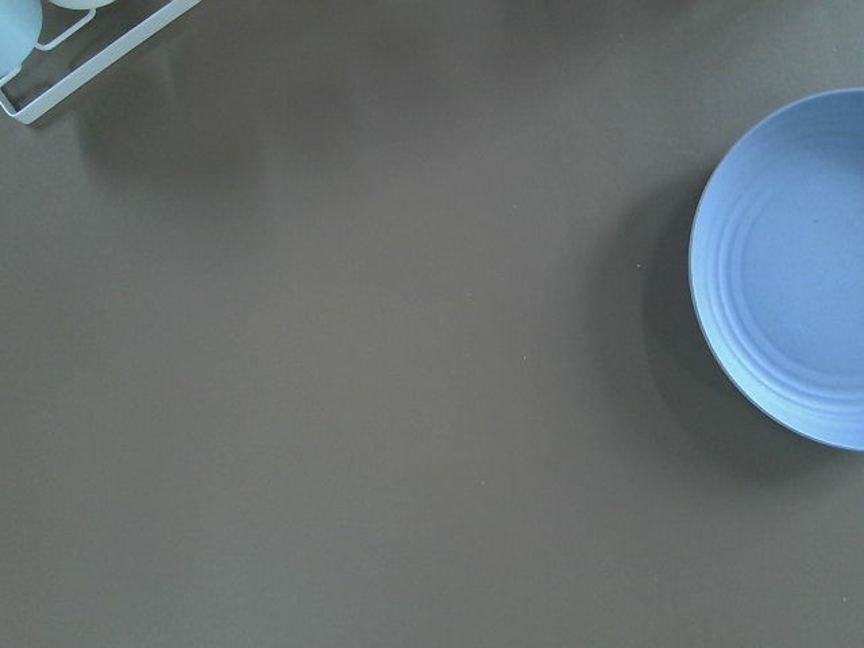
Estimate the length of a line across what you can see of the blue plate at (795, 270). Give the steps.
Actual span ≈ 19.3 cm
Edges: (776, 111), (776, 420)
Apparent span = 420 - 111 = 309 px
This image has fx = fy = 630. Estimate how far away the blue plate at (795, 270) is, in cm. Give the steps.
Depth = focal length · actual span / apparent span = 630 · 19.3 / 309 = 39.3 cm
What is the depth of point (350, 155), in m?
0.414
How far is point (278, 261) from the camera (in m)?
0.410
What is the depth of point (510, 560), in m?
0.398
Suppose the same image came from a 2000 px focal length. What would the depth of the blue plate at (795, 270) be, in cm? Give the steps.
Depth = focal length · actual span / apparent span = 2000 · 19.3 / 309 = 124.9 cm
